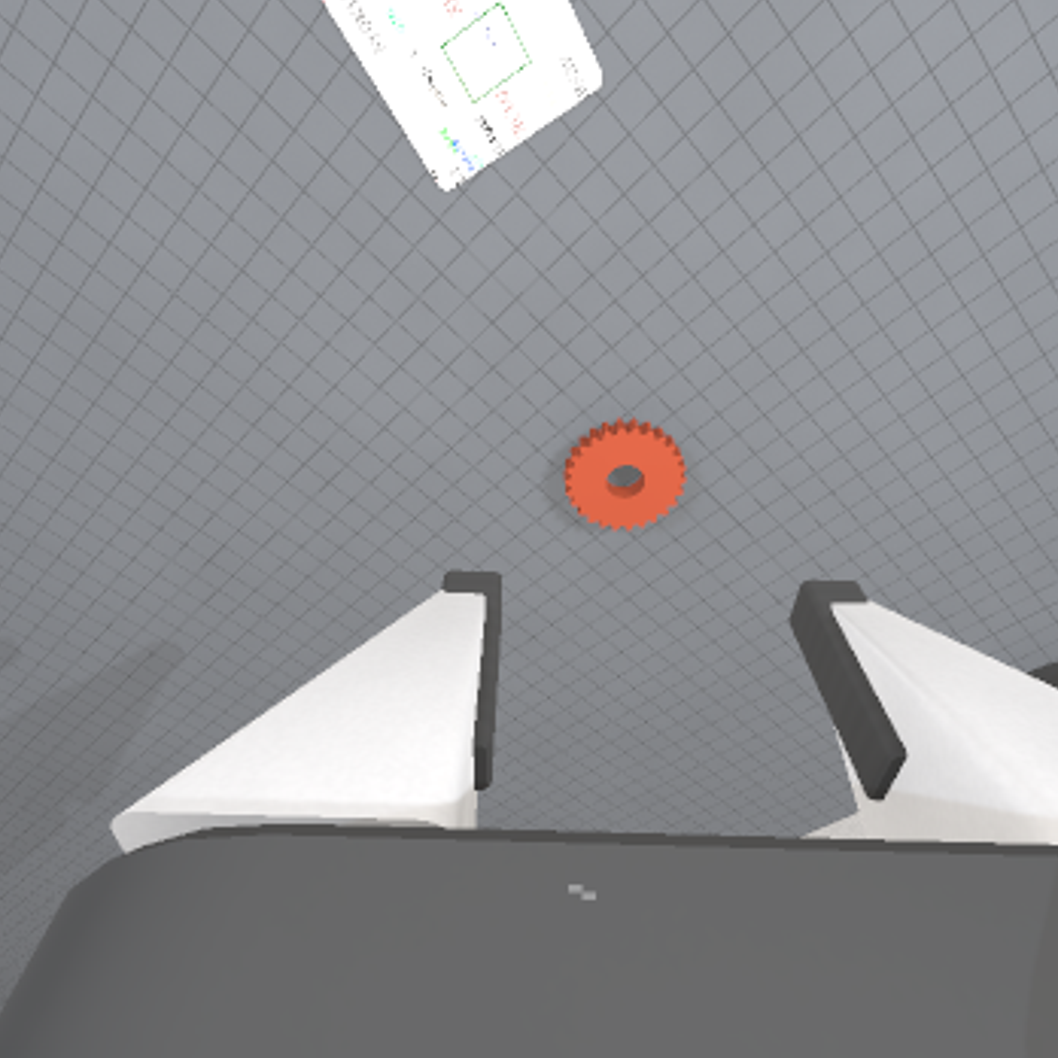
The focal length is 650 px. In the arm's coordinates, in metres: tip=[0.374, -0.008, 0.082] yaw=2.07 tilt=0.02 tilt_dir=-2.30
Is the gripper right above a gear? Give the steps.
Gear: at (624, 451)
Spot straight below the gripper: (589, 311)
Error right in the image: about 0.015 m
Error up in the image: about -0.048 m
Image right, in the arm's axes = (cos(yaw), sin(yaw)) = (cos(2.07), sin(2.07)) = (-0.479, 0.878)
Image up, in the arm's axes = (-sin(yaw), cos(yaw)) = (-0.878, -0.479)
Move = error right * image right + error up * image up = 0.015 * (-0.479, 0.878) + (-0.048) * (-0.878, -0.479) = (0.035, 0.036) m
New position = tip + move = (0.374, -0.008) + (0.035, 0.036) = (0.409, 0.028) m
Distance to move = sqrt(0.035^2 + 0.036^2) = 0.050 m
Lined up (within 0.02 m)? 0.050 >= 0.02, so no
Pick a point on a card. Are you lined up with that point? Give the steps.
Card: at (445, 13)
Spot straight below the gripper: (589, 311)
Error right in the image: about -0.043 m
Error up in the image: about 0.078 m
Image right, in the arm's axes = (cos(yaw), sin(yaw)) = (cos(2.07), sin(2.07)) = (-0.479, 0.878)
Image up, in the arm's axes = (-sin(yaw), cos(yaw)) = (-0.878, -0.479)
Move = error right * image right + error up * image up = -0.043 * (-0.479, 0.878) + 0.078 * (-0.878, -0.479) = (-0.048, -0.075) m
New position = tip + move = (0.374, -0.008) + (-0.048, -0.075) = (0.326, -0.083) m
Distance to move = sqrt((-0.048)^2 + (-0.075)^2) = 0.089 m
Lined up (within 0.02 m)? 0.089 >= 0.02, so no
